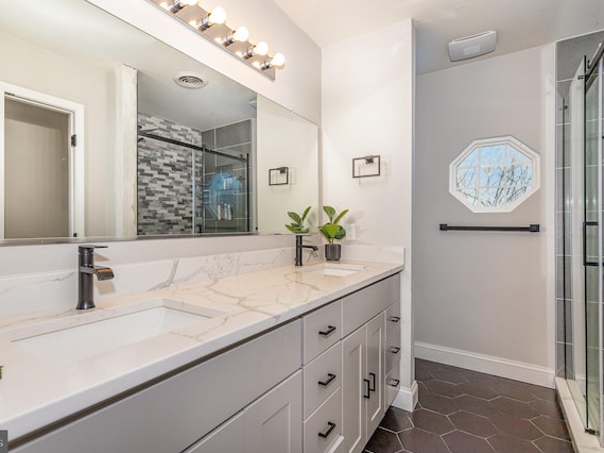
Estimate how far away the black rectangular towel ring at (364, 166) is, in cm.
222.6
